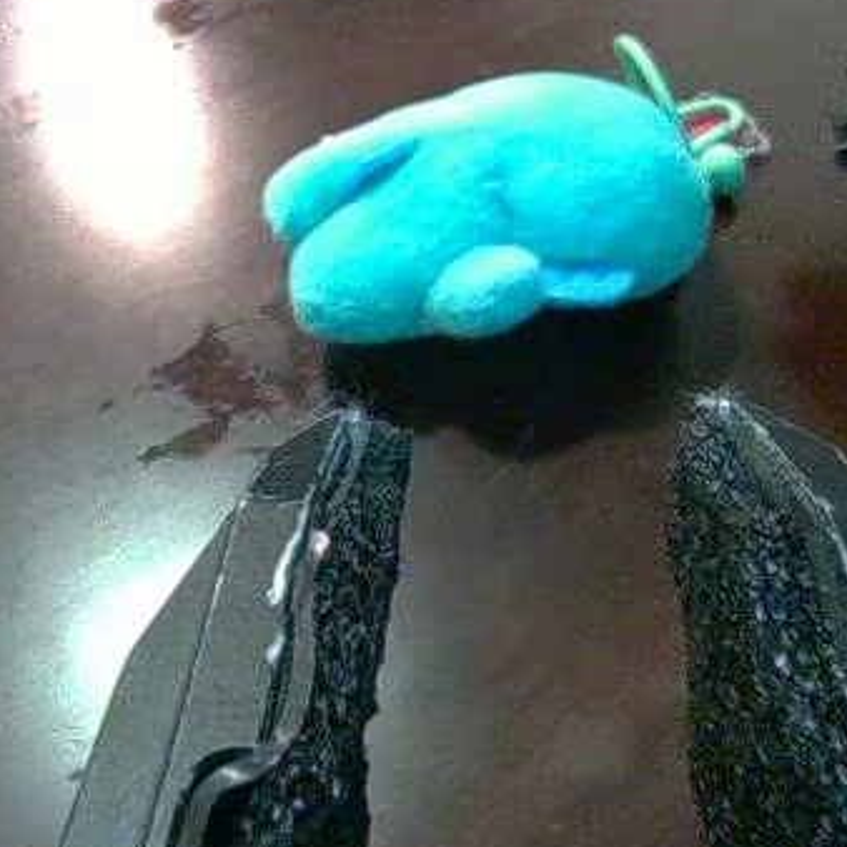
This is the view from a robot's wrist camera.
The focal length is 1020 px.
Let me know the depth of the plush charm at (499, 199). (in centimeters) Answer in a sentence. Looking through the camera, the plush charm at (499, 199) is about 20.8 cm away.
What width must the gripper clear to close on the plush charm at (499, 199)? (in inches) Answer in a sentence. The true width of the plush charm at (499, 199) is 2.0 in.
